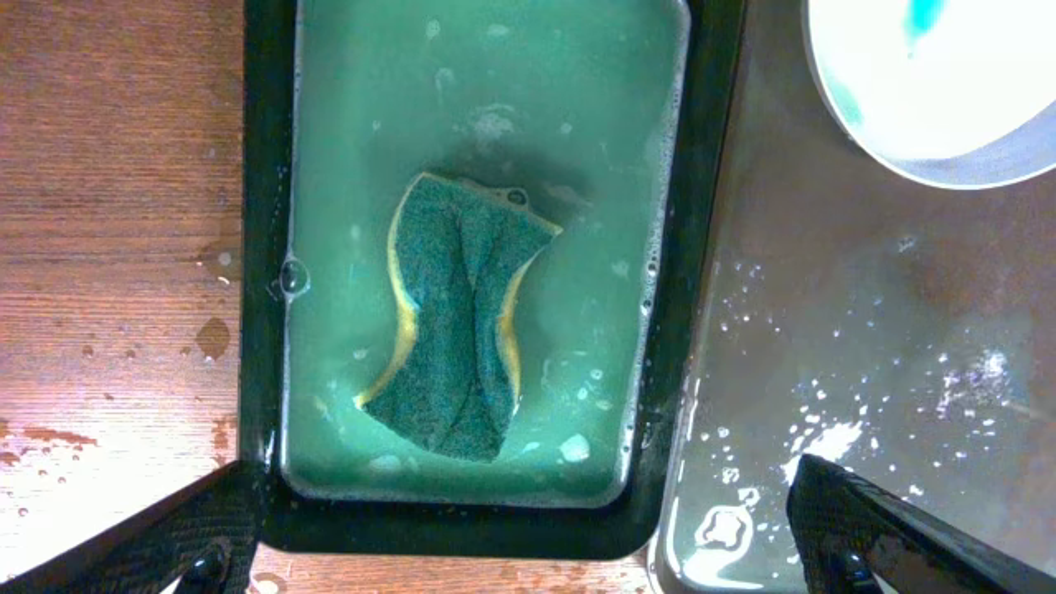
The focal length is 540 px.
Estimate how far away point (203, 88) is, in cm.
23.5
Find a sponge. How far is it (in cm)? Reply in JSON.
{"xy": [467, 233], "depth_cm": 22.9}
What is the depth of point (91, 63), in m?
0.229
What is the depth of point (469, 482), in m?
0.273
